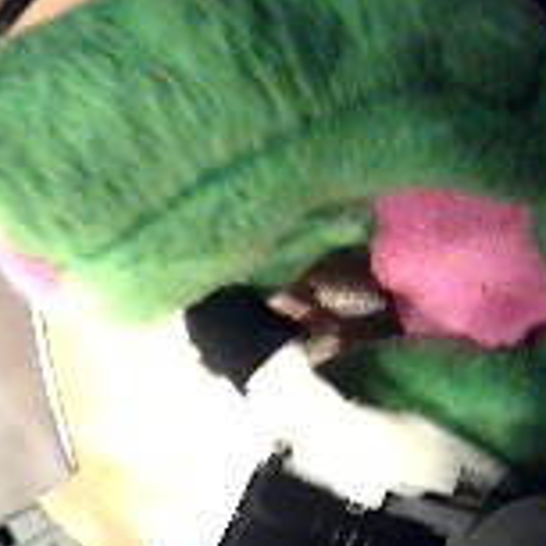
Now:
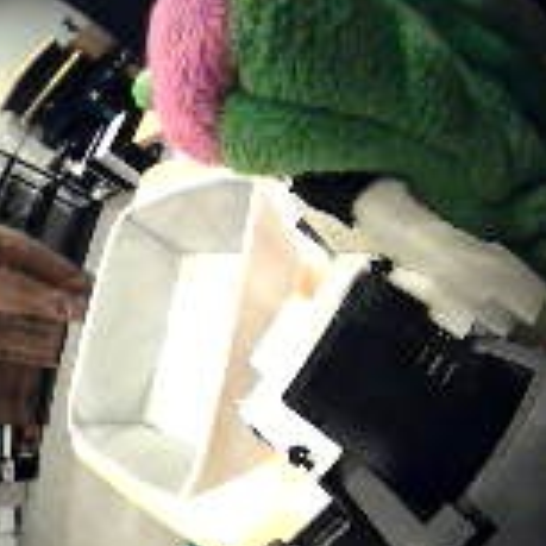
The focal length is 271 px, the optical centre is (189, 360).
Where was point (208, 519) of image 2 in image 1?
[86, 534]
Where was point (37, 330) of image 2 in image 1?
hidden
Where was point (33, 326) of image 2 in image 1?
out of view
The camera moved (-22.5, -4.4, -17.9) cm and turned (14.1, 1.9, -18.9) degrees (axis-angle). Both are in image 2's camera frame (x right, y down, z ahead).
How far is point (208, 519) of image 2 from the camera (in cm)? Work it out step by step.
In image 1: (86, 534)
Lens distortion: too large to triangulate
Depth by eye ≈ 38.9 cm
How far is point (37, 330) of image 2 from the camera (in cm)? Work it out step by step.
In image 1: hidden, so can't triangulate
Depth by eye ≈ 209.4 cm
